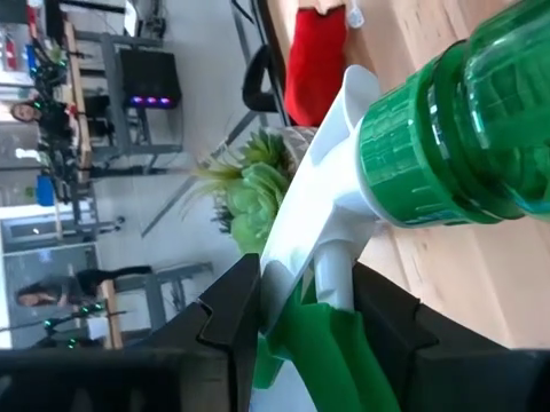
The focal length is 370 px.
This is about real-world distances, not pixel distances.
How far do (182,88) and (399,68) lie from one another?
3.145 meters

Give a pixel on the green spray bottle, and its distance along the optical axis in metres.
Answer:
(521, 115), 0.062 metres

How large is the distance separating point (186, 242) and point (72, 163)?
3.965ft

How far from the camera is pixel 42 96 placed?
3.136m

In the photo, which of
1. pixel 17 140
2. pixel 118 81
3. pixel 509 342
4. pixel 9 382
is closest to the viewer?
pixel 9 382

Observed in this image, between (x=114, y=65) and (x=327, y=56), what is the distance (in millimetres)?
3123

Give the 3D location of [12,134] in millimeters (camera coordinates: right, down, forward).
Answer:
(-2403, -654, 3328)

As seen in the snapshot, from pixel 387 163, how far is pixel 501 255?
0.977 ft

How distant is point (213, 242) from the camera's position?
2.815 meters

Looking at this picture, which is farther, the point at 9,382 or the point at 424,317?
the point at 424,317

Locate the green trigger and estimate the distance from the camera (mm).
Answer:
(328, 342), 78 mm

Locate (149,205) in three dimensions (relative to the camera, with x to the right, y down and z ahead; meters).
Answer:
(-1.304, -0.006, 3.829)

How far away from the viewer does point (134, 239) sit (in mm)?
3913

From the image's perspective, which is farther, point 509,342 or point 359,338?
point 509,342

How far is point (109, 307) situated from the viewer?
247.7 centimetres

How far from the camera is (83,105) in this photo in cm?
291.0

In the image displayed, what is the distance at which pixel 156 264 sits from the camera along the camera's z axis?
3751mm

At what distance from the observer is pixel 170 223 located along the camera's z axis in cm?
356.9

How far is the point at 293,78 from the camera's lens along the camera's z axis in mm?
430
